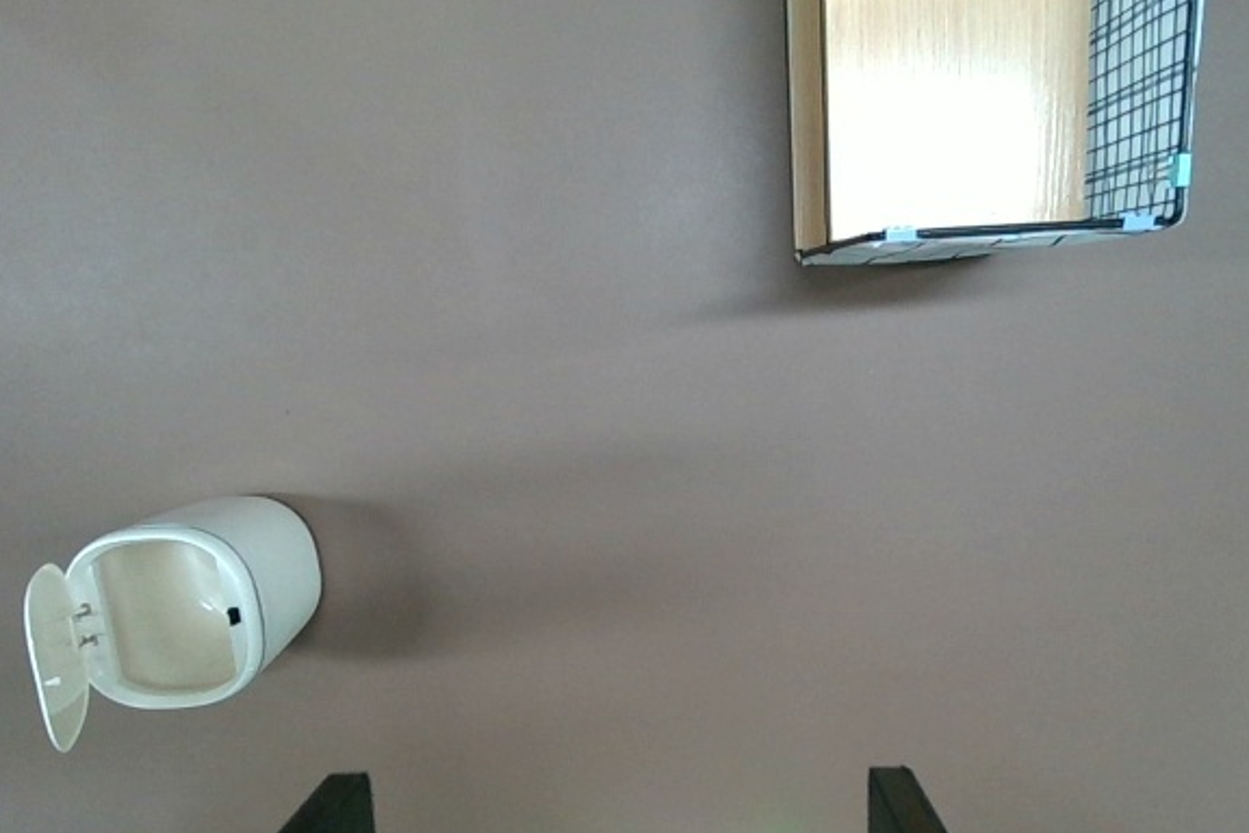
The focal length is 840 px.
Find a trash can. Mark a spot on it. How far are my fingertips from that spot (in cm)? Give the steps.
Where the fingertips would meet: pixel (629, 761), depth ≈ 15.5 cm
Trash can: pixel (174, 608), depth ≈ 58.7 cm
Forward = object depth - fingertip depth = 58.7 - 15.5 = 43.2 cm
Right of the fingertips ≈ -35.0 cm
Down from the fingertips ≈ 4.2 cm
Straight-line distance = √(forward² + right² + down²) = √(43.2² + (-35.0)² + 4.2²) = 55.8 cm
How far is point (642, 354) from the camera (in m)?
0.67
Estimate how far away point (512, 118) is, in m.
0.64
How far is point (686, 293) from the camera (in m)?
0.66
